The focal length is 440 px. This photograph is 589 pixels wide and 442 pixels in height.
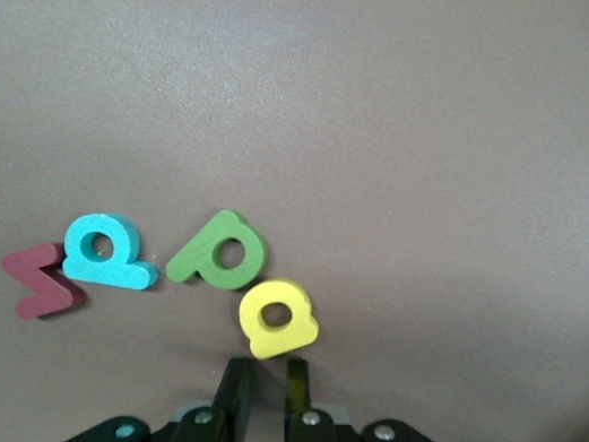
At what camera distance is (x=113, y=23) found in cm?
15.7

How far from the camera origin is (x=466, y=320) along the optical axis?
15.4cm

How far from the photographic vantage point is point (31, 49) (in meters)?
0.16

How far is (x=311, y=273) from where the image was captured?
15.6 cm

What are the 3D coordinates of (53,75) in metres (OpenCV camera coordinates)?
(-0.087, -0.053, 0.159)

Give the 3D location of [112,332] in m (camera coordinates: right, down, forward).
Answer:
(-0.067, 0.042, 0.161)

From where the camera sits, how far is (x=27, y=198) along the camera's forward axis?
161 mm

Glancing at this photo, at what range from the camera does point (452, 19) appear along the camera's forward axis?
15.0 cm

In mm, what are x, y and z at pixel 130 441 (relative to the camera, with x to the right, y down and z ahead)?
(-40, 55, 107)

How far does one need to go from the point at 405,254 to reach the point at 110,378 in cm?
11.8

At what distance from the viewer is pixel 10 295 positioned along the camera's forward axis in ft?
0.54

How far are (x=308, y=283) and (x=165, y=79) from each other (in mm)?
89

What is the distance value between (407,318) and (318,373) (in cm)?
3.8

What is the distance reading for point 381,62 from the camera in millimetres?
152

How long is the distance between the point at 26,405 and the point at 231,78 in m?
0.14

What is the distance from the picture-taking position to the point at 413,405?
15.6 centimetres

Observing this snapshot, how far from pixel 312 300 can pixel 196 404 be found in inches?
2.30

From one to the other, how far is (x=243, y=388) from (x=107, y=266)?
0.06 metres
